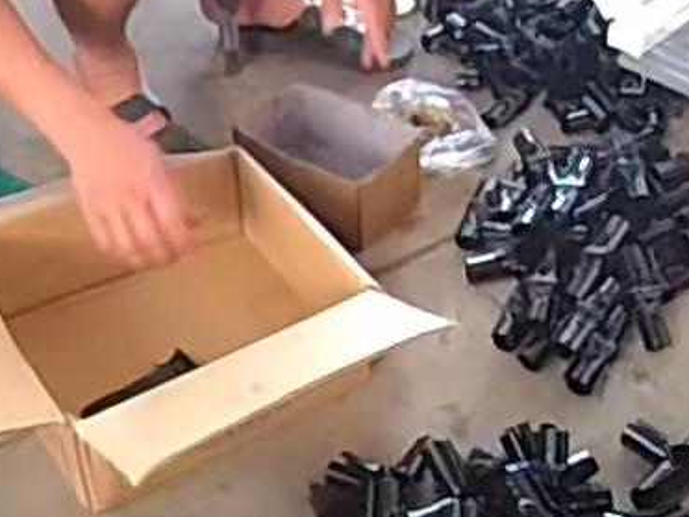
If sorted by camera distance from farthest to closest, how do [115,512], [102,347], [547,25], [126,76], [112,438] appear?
1. [547,25]
2. [126,76]
3. [102,347]
4. [115,512]
5. [112,438]

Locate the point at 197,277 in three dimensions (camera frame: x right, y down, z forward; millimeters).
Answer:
(-161, 22, 1256)

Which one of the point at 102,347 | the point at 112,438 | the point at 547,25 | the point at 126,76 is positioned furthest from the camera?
the point at 547,25

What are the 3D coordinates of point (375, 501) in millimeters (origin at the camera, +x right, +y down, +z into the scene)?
(27, 214, 956)

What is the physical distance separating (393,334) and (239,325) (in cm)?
30.9

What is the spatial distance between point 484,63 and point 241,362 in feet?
2.73

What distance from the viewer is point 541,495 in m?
0.91

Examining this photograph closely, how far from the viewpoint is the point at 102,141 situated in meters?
1.13

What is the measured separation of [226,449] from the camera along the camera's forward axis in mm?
1103

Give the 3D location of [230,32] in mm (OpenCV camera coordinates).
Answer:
(-157, -320, 1626)

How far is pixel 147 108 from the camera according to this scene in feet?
4.83

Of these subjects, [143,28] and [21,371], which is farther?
[143,28]

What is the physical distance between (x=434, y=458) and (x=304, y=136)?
0.56 m

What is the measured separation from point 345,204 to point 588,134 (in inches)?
17.61

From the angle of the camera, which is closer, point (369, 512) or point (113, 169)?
point (369, 512)

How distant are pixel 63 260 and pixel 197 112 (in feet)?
1.70

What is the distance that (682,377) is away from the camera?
47.14 inches

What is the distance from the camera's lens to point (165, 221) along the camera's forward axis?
1.12 meters

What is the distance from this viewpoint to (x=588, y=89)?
5.200 feet

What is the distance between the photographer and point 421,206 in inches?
55.34

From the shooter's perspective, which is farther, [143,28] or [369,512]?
[143,28]

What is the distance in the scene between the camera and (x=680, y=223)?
1.33 meters

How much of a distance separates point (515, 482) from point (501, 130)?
2.309 feet
